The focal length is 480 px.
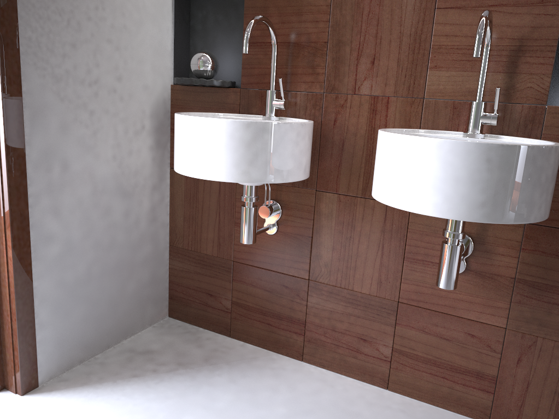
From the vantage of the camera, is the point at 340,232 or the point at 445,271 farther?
the point at 340,232

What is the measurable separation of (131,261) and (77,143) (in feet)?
1.64

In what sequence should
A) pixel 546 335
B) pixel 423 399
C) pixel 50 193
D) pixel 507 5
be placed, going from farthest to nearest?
pixel 423 399 > pixel 50 193 > pixel 546 335 > pixel 507 5

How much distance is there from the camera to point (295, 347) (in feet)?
5.79

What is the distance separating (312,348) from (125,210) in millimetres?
830

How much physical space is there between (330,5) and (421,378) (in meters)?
1.21

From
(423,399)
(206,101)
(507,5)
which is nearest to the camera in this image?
(507,5)

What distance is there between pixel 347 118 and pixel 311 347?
814 mm

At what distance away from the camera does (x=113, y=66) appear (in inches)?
62.3

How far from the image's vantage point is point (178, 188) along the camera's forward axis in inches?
74.8

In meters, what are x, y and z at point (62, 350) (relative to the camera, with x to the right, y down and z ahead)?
(-0.71, 0.46, 1.58)

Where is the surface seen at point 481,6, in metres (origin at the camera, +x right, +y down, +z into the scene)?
(0.54, -0.54, 1.30)

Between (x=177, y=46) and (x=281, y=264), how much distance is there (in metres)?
0.91

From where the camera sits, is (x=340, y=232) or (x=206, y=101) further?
(x=206, y=101)

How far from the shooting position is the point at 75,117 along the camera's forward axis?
1484 mm

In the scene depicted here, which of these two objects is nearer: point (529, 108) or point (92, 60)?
point (529, 108)

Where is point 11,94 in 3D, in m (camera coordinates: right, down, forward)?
(-0.72, -0.31, 1.29)

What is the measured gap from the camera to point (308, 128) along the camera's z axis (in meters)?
1.38

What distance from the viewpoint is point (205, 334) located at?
1922 mm

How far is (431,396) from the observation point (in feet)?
5.08

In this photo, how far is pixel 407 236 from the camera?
4.91 feet

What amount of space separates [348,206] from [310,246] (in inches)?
7.9

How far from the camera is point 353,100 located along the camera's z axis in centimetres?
151
